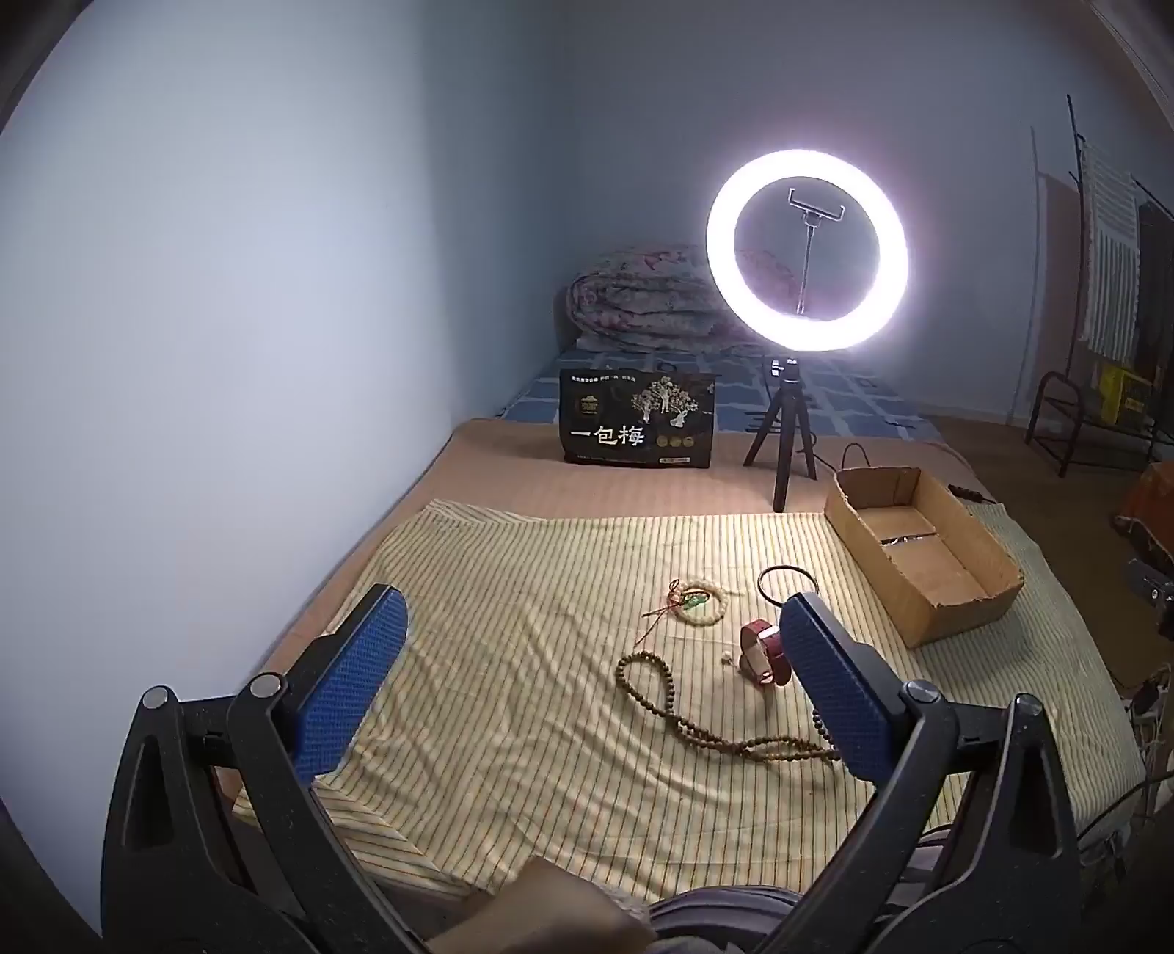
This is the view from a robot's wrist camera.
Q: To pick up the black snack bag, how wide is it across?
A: 14.7 cm
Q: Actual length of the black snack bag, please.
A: 23.5 cm
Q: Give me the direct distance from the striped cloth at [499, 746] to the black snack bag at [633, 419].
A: 49.6 cm
